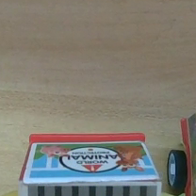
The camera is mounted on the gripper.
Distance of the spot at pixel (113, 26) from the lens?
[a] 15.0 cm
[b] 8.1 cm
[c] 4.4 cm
a
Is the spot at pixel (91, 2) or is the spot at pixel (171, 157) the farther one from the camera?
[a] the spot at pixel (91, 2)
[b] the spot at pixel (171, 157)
a
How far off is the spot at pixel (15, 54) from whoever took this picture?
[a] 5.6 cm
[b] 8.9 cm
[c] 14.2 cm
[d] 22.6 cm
c
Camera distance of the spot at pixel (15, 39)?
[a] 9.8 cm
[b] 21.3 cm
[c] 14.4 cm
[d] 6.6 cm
c
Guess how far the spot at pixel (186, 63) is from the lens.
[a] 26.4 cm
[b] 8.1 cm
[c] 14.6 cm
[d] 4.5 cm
c
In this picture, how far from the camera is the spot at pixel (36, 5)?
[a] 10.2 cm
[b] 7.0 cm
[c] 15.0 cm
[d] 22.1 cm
c
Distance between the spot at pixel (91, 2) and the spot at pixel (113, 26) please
1.5 cm
